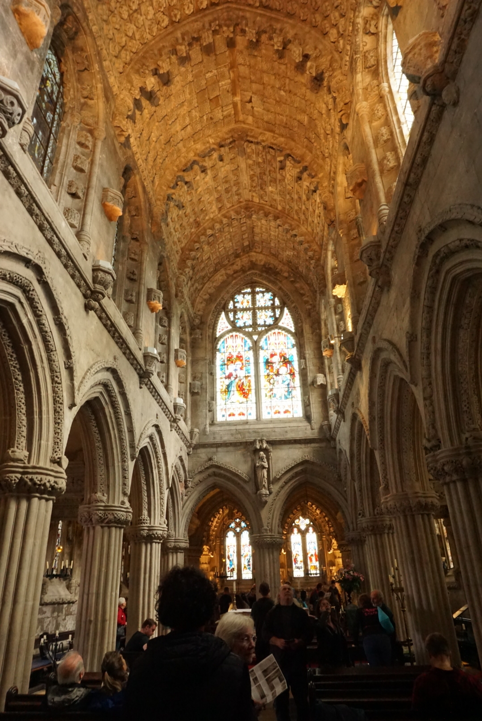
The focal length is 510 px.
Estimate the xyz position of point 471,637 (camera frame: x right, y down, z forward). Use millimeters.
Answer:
(4181, 5033, 9211)

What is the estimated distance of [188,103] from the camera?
14.0 meters

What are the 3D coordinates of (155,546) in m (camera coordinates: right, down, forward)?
(-2.20, 4.78, 13.03)

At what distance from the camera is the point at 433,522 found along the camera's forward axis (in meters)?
9.32

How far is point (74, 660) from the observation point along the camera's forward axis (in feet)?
12.6

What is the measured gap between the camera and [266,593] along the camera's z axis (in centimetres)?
698

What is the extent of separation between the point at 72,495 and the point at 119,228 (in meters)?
6.95

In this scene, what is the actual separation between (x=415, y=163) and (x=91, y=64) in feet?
25.1

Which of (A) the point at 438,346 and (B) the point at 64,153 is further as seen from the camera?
(B) the point at 64,153

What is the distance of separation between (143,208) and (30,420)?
819 centimetres

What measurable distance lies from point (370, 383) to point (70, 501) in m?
8.16

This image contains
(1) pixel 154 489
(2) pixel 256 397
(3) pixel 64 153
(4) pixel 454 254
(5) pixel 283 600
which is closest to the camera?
(5) pixel 283 600

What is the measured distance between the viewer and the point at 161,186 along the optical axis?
1485 centimetres

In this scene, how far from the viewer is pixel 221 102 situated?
574 inches

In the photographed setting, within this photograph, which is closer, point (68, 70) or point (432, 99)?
point (432, 99)

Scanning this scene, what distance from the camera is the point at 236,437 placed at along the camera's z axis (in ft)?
59.9

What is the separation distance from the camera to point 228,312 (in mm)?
21453

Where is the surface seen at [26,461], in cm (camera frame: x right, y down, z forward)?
(-294, 138, 695)

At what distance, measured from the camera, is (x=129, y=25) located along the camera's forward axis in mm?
11586

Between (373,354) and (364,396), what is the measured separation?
177cm

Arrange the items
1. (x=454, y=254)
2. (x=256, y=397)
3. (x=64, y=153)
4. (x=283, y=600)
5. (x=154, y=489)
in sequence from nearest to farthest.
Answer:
1. (x=283, y=600)
2. (x=454, y=254)
3. (x=64, y=153)
4. (x=154, y=489)
5. (x=256, y=397)

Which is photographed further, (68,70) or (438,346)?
(68,70)

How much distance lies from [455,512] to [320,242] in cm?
1265
